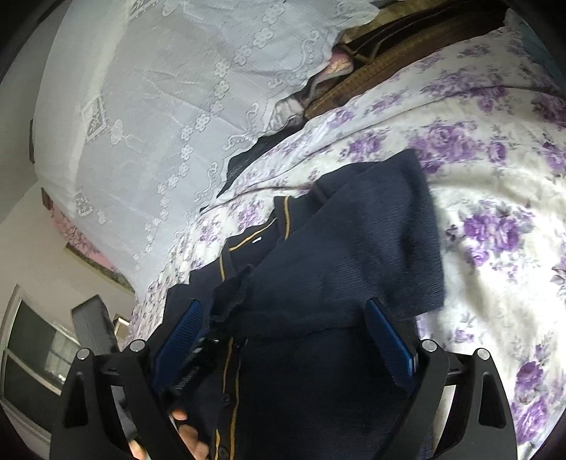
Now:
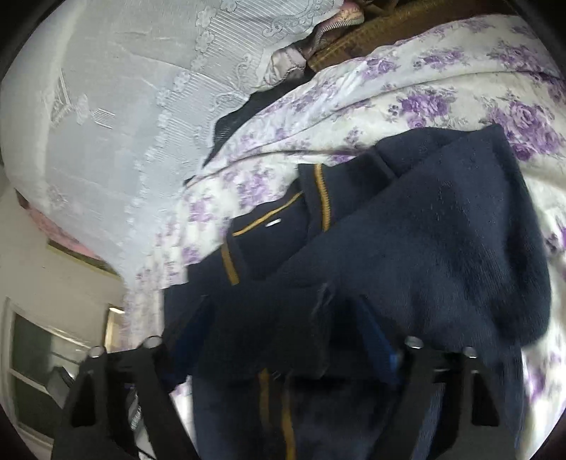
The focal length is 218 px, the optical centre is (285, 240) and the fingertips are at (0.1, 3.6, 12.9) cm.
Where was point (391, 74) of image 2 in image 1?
[348, 122]
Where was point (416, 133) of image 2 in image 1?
[346, 168]
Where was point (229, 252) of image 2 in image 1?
[222, 261]
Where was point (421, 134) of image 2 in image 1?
[349, 169]
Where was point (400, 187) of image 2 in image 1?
[326, 206]
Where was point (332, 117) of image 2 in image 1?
[305, 160]
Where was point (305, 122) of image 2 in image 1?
[288, 164]
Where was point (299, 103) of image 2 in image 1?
[287, 149]
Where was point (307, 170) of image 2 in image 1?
[279, 201]
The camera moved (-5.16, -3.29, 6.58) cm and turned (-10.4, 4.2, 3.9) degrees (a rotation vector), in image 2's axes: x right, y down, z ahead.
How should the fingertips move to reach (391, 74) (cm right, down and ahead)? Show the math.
In image 1: (348, 122)
Lens distortion: too large to triangulate
Estimated depth: about 14.5 cm
Right of the camera: about 10.2 cm
Down from the camera: about -16.0 cm
From the fingertips = (right, down, depth) - fingertips = (10.2, -16.0, 14.5) - (0.1, 3.6, 12.9) = (10.1, -19.6, 1.6) cm
Between the fingers? no
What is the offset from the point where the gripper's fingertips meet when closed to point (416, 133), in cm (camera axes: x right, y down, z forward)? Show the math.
In image 1: (346, 168)
Lens distortion: too large to triangulate
Estimated depth: about 11.8 cm
Right of the camera: about 9.1 cm
Down from the camera: about -7.4 cm
From the fingertips = (right, down, depth) - fingertips = (9.1, -7.4, 11.8) - (0.1, 3.6, 12.9) = (9.0, -11.0, -1.1) cm
Between the fingers? no
